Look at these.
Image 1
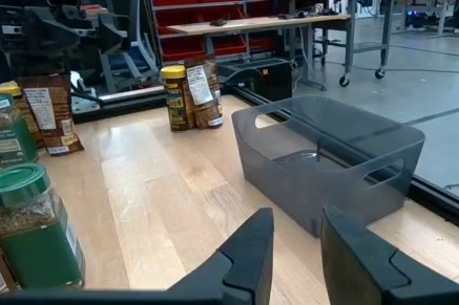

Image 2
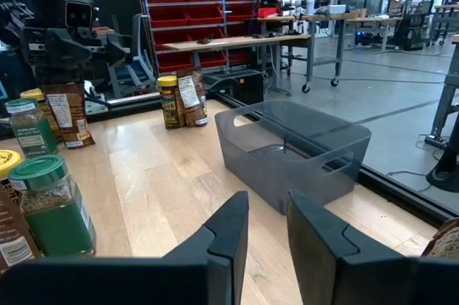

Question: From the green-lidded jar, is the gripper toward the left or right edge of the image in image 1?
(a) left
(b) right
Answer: b

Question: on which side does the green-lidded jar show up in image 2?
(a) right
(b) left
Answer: b

